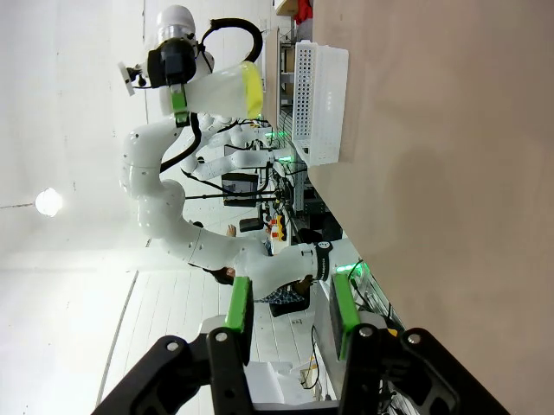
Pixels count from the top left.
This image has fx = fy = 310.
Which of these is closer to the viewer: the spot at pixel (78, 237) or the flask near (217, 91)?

flask near (217, 91)

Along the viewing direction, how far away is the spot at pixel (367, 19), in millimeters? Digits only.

499

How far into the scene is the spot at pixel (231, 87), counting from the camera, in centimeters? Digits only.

48.3

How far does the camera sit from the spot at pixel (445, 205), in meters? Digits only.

0.360

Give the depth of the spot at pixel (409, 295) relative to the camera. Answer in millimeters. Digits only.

452

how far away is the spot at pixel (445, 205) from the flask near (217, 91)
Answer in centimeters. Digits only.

38.6

